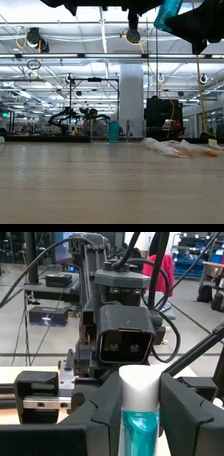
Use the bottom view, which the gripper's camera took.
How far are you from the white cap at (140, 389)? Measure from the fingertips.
Close to 1.6 centimeters.
